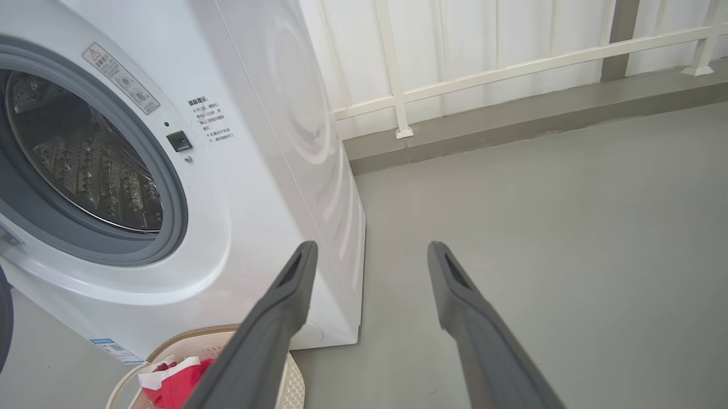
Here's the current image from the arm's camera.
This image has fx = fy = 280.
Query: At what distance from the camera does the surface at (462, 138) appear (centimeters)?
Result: 114.4
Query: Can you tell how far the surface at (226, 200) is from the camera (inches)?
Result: 14.2
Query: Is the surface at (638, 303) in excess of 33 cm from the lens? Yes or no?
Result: yes
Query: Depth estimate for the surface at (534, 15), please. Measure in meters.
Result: 1.022
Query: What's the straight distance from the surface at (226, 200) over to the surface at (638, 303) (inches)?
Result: 28.9
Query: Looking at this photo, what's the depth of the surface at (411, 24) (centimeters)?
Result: 106.5
